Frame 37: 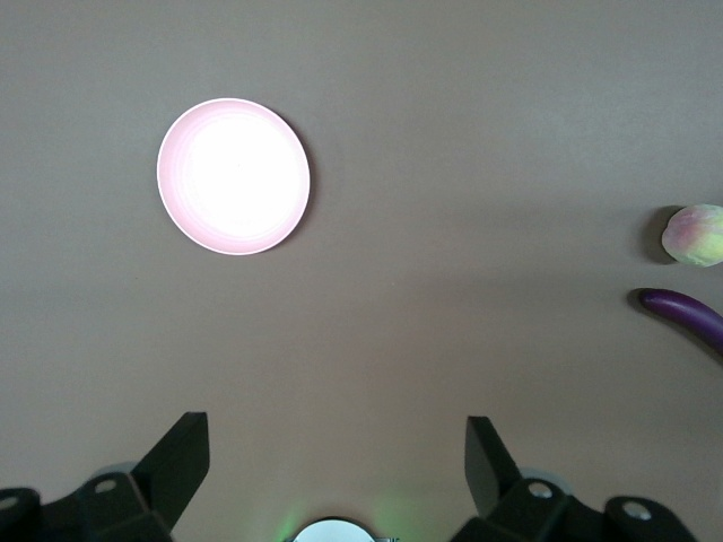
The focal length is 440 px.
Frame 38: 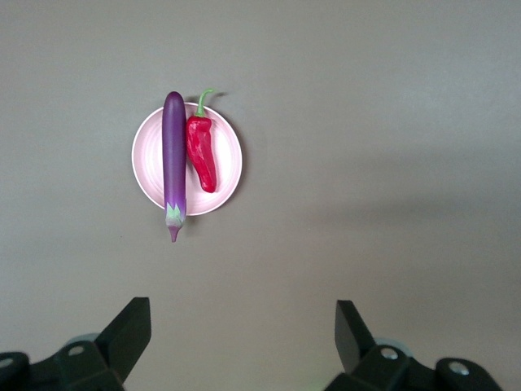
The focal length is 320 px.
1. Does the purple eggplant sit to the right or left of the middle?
Left.
